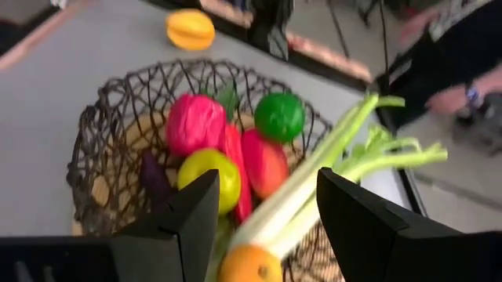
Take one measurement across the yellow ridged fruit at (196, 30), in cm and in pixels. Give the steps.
Real span ≈ 9.1 cm
Endpoints: (166, 30), (214, 30)
Span in the image = 214 − 166 = 48 px
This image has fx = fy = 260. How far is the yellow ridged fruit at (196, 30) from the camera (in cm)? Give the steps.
Distance = focal length × real span ÷ span in the image = 260 × 9.1 ÷ 48 = 49.3 cm
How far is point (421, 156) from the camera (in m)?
0.303
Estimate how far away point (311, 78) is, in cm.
63.3
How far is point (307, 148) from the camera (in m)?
0.377
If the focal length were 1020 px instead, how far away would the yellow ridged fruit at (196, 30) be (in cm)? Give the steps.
Distance = focal length × real span ÷ span in the image = 1020 × 9.1 ÷ 48 = 193.4 cm
